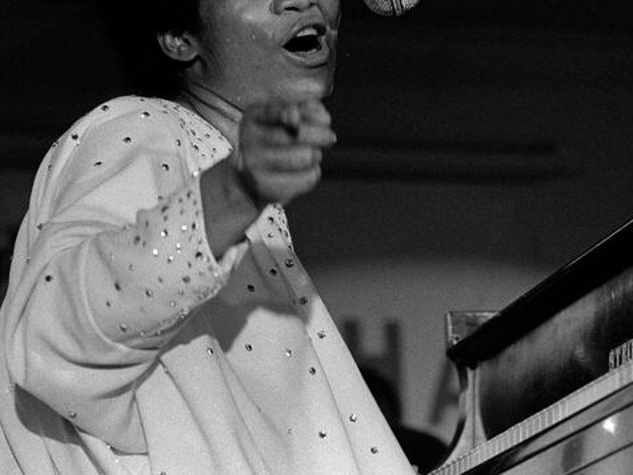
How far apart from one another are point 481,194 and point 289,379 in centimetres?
606

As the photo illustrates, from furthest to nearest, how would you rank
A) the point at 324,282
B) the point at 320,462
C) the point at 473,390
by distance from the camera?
the point at 324,282 → the point at 473,390 → the point at 320,462

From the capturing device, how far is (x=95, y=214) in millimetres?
1837

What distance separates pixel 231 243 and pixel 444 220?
6.33 m

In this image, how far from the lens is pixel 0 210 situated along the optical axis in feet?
24.6

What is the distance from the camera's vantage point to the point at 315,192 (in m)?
8.05

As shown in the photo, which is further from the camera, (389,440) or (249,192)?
(389,440)

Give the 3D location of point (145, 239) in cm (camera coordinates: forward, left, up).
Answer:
(172, 17, 0)

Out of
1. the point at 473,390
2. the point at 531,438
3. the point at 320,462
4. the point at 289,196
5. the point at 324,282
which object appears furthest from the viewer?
the point at 324,282

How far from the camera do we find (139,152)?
1.94 metres

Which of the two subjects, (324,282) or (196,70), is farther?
(324,282)

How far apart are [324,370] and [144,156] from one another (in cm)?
36

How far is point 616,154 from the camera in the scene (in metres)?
8.29

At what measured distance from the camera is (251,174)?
1.66m

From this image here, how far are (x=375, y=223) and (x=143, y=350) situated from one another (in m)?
6.23

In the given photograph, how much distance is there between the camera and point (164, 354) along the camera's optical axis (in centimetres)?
190

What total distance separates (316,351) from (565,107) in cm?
633

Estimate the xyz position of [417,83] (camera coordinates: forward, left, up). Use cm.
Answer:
(815, -48, 72)

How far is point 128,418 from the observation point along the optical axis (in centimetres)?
186

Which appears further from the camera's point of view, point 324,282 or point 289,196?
point 324,282

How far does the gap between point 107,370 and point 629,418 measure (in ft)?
2.43

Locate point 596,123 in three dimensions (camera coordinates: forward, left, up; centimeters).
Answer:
(832, -134, 55)

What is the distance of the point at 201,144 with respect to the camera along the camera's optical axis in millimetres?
2103
